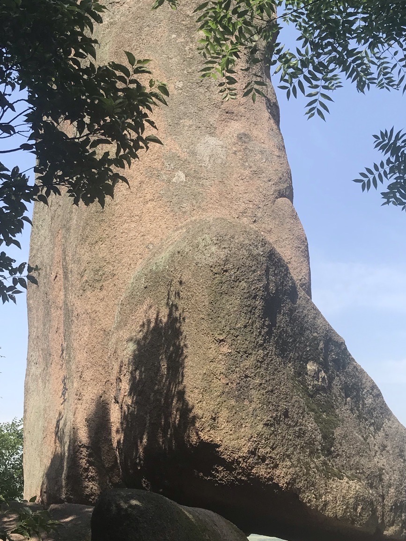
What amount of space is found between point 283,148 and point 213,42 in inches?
101

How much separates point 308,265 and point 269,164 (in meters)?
1.40

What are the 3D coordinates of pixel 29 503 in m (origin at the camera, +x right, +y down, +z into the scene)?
(-1.98, 2.66, 7.53)

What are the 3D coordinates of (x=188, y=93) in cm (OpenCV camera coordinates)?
(-19, -227, 849)

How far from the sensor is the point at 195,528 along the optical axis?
199 inches

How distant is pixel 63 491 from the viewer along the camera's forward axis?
755cm

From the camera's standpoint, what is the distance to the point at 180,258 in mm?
6258

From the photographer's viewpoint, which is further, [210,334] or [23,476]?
[23,476]

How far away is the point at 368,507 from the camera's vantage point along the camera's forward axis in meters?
5.96

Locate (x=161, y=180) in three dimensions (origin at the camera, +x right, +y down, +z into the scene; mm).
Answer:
(-501, -1079, 7944)

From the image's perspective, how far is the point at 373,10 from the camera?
20.7 ft

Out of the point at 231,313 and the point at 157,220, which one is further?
the point at 157,220

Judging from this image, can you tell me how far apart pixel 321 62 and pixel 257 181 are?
1631 mm

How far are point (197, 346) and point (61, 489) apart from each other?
3042 mm

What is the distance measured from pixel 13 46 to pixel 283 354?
343cm

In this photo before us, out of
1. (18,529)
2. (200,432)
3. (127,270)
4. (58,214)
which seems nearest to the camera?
(18,529)

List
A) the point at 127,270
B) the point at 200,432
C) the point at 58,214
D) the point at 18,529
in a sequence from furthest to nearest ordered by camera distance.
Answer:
the point at 58,214
the point at 127,270
the point at 200,432
the point at 18,529

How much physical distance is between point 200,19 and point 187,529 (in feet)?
15.1

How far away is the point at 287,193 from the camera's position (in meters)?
8.63

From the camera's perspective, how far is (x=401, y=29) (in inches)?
257

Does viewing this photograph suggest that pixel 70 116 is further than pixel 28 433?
No

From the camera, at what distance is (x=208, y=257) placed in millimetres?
6005

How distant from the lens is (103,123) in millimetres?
5777
